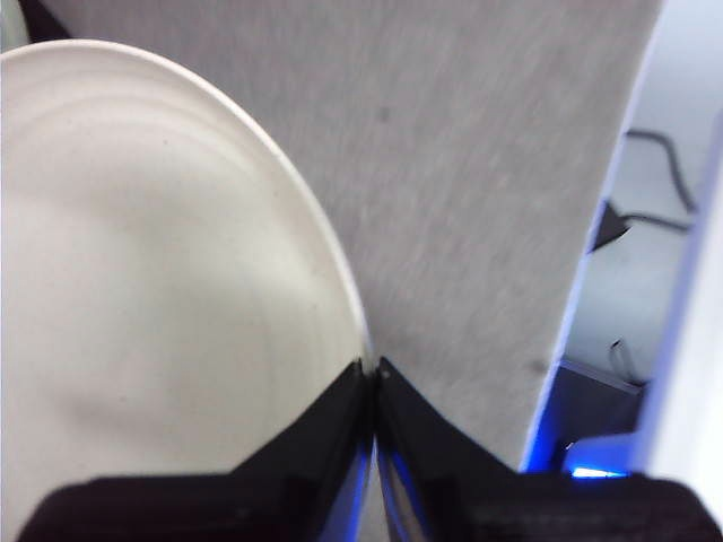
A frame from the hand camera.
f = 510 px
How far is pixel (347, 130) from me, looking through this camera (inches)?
About 12.1 inches
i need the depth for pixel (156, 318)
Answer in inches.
About 6.8 inches
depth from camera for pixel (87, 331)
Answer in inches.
About 7.0 inches
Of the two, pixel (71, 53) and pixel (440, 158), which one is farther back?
Pixel (440, 158)
